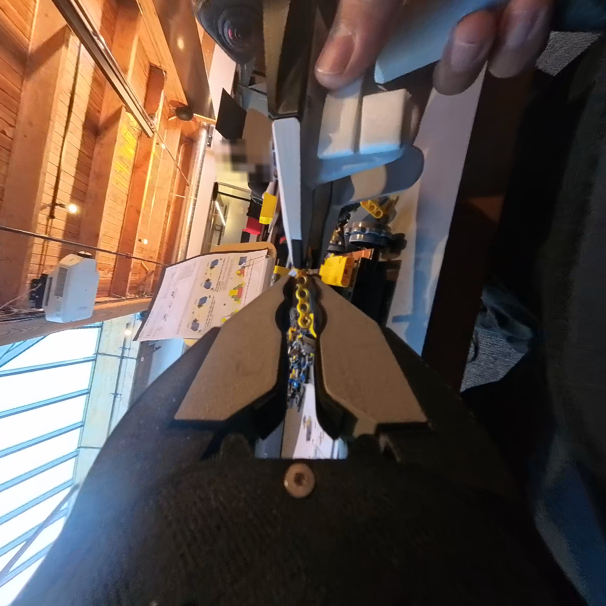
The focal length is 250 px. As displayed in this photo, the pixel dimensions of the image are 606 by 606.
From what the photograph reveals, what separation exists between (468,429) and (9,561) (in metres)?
7.59

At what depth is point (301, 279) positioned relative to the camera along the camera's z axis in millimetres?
133

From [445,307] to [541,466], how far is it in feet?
0.29

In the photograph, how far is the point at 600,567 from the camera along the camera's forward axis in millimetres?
105

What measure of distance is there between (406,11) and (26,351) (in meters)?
6.66

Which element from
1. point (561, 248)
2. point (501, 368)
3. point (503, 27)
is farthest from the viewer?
point (501, 368)

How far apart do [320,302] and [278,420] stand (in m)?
0.05

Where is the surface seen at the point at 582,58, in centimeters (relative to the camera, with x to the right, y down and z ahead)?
(13.9, -12.1, 12.6)

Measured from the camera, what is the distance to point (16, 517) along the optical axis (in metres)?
4.78

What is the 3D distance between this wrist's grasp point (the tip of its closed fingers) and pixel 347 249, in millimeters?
103

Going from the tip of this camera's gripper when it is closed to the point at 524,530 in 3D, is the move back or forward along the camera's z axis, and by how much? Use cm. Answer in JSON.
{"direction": "back", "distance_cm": 10.6}

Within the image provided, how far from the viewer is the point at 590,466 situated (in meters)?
0.10

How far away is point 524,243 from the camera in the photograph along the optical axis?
0.14 m

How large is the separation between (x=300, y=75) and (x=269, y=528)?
0.460ft

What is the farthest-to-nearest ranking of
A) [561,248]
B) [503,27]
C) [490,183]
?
[490,183] > [561,248] > [503,27]

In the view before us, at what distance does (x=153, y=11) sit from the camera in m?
3.94

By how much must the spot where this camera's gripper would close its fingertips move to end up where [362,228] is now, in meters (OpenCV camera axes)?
(0.044, -0.040, 0.033)

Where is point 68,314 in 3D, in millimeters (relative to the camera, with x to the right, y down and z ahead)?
(-2550, 129, 2770)

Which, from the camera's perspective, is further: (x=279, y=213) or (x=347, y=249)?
(x=279, y=213)

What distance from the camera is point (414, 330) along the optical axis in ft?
0.52

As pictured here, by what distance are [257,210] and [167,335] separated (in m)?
3.33

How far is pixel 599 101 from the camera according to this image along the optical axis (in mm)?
109

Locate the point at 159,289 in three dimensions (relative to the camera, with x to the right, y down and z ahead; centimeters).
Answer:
(-50.4, -4.6, 89.5)

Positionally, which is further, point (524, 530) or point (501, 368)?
point (501, 368)

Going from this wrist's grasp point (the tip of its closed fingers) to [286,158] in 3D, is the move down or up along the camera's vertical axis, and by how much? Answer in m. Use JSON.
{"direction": "up", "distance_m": 0.048}

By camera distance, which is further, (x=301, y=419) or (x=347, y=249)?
(x=301, y=419)

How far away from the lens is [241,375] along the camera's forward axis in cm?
7.6
